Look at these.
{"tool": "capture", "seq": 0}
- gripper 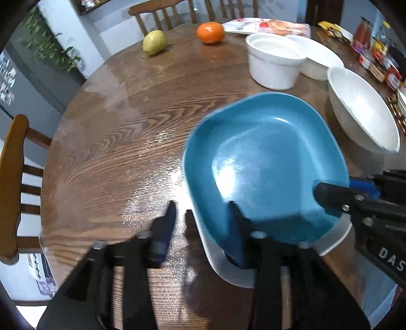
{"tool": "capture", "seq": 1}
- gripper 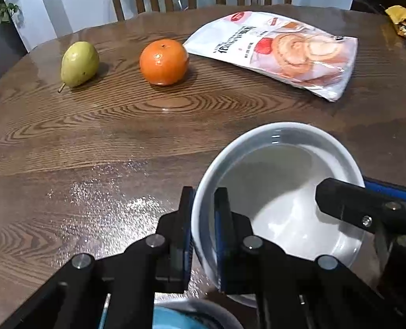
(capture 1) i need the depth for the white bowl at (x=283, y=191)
The photo places the white bowl at (x=283, y=191) at a depth of 13.3 centimeters.
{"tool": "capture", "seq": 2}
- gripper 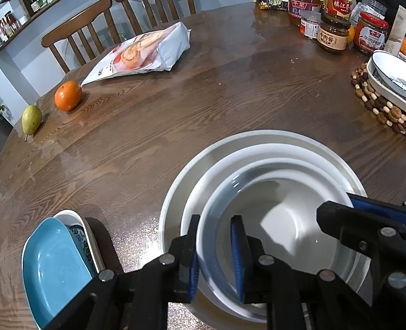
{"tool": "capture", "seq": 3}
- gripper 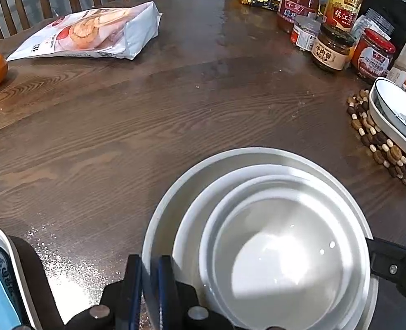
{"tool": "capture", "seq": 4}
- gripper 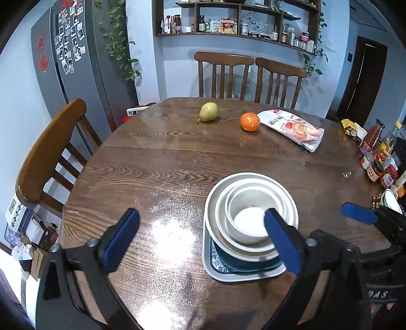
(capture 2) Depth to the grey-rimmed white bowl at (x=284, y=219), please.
In camera coordinates, the grey-rimmed white bowl at (x=284, y=219) has a depth of 12.5 centimeters.
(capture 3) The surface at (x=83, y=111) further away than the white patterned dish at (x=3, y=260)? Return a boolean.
True
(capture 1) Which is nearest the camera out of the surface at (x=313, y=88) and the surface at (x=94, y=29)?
When the surface at (x=313, y=88) and the surface at (x=94, y=29) are compared by distance to the camera, the closer is the surface at (x=313, y=88).
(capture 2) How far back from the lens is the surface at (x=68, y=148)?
In camera coordinates, the surface at (x=68, y=148) has a depth of 27.2 centimeters.
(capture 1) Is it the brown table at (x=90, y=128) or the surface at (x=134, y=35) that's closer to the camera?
Comparing how far the brown table at (x=90, y=128) and the surface at (x=134, y=35) are from the camera, the nearer is the brown table at (x=90, y=128).
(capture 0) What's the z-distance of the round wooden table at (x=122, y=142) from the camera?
From where the picture was taken, the round wooden table at (x=122, y=142) is about 19.3 centimeters away.
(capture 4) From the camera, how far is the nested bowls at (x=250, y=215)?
The distance between the lens and the nested bowls at (x=250, y=215) is 21.2 centimeters.
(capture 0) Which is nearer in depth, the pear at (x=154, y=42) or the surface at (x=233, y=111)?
Between the pear at (x=154, y=42) and the surface at (x=233, y=111), the lens is nearest to the surface at (x=233, y=111).
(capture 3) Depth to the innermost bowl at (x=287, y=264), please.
The innermost bowl at (x=287, y=264) sits 14.1 centimeters from the camera.
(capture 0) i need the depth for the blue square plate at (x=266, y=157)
The photo places the blue square plate at (x=266, y=157) at a depth of 13.6 centimeters.
